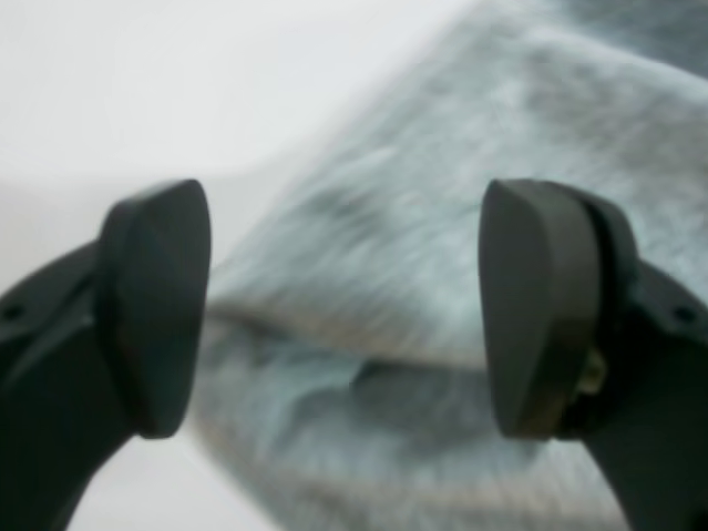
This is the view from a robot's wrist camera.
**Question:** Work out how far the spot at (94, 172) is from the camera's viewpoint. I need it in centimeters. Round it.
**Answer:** 18cm

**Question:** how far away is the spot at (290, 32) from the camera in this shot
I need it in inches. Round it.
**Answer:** 6in

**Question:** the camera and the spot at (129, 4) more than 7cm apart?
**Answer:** Yes

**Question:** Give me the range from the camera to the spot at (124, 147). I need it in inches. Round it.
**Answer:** 7in

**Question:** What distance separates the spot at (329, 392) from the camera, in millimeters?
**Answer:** 174mm

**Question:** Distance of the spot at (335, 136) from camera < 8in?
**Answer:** Yes

